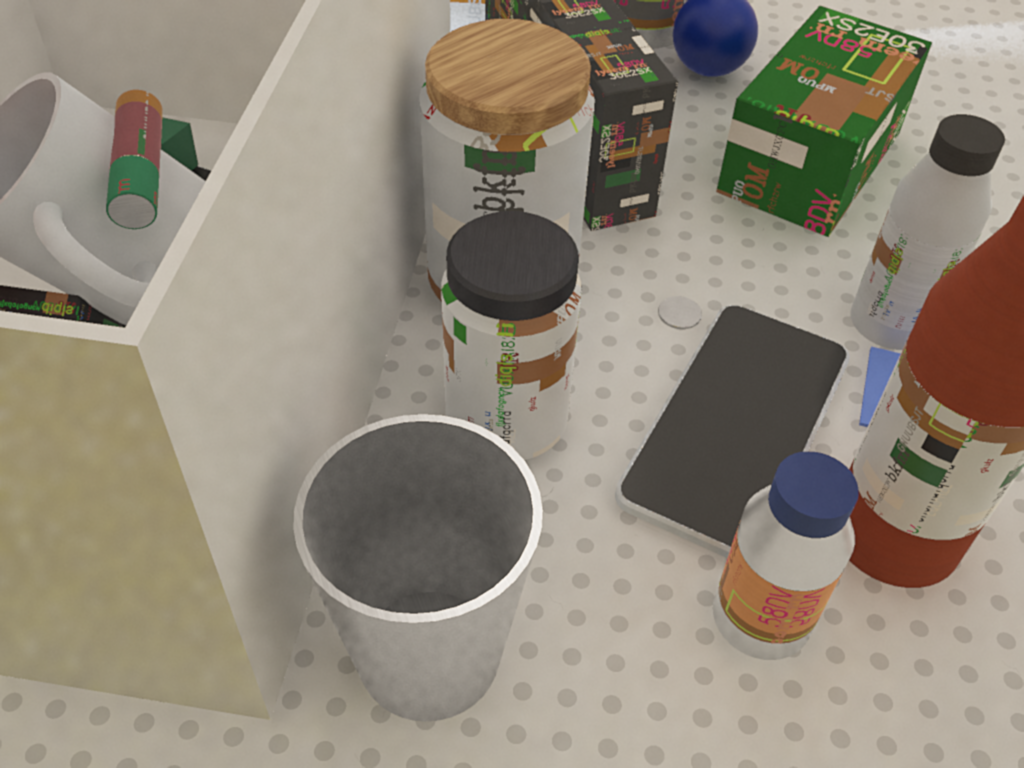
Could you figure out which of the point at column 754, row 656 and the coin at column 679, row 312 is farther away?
The coin at column 679, row 312.

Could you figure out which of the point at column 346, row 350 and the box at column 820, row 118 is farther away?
The box at column 820, row 118.

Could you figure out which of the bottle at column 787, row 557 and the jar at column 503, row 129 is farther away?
The jar.

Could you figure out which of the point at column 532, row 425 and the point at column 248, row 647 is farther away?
The point at column 532, row 425.

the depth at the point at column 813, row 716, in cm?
Approx. 43.0 centimetres.

